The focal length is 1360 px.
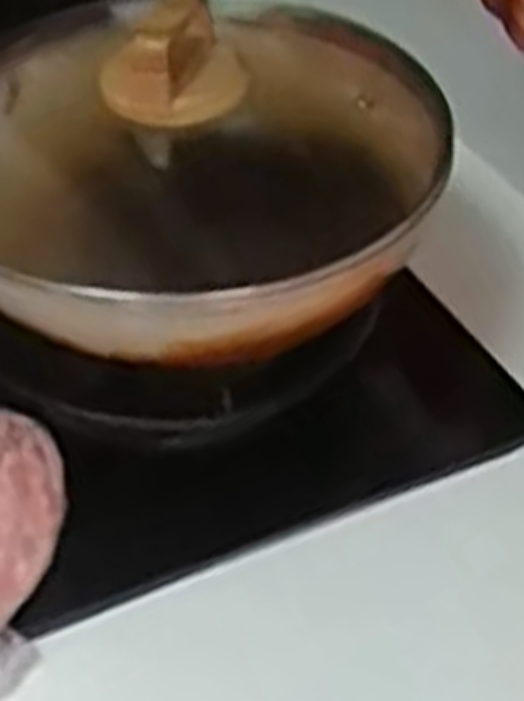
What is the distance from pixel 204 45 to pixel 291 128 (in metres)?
0.064

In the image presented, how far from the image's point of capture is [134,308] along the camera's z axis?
2.037 ft

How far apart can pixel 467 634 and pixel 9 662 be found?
251 mm

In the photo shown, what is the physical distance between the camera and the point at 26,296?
63.9cm

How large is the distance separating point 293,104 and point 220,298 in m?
0.137

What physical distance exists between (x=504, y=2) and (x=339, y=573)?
41.6cm

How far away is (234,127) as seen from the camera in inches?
27.14

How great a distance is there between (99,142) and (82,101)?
0.029 meters

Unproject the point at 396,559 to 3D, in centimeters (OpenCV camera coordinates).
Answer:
(7.2, 11.2, 75.1)

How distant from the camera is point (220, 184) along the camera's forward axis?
70.5 cm

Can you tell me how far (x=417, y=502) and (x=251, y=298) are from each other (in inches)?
7.56

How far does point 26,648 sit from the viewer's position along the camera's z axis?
65.7 cm

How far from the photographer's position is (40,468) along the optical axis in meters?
0.659

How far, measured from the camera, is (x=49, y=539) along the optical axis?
2.131ft

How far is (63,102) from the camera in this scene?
74.3cm

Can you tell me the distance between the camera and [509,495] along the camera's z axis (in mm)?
767

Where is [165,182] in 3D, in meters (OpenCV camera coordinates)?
(-0.050, -0.087, 0.697)

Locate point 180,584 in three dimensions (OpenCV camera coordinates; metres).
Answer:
(-0.042, 0.120, 0.714)
